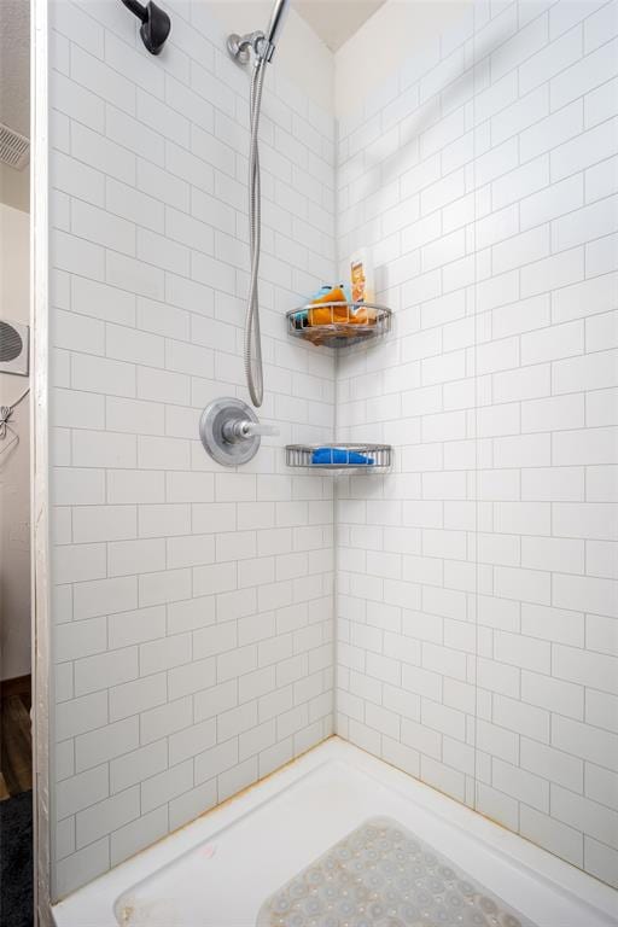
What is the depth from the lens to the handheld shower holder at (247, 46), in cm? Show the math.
Edges: (226, 48), (274, 48)
True span parallel to the image plane ≈ 13.0 cm
Apparent span = 274 - 226 = 48 px
Focal length ≈ 450 px
Depth = focal length × true span / apparent span = 450 × 13.0 / 48 = 121.9 cm
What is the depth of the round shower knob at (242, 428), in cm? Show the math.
Edges: (204, 409), (255, 456)
True span parallel to the image plane ≈ 18.4 cm
Apparent span = √((255 - 204)² + (456 - 409)²) = 69 px
Depth = focal length × true span / apparent span = 450 × 18.4 / 69 = 120.0 cm
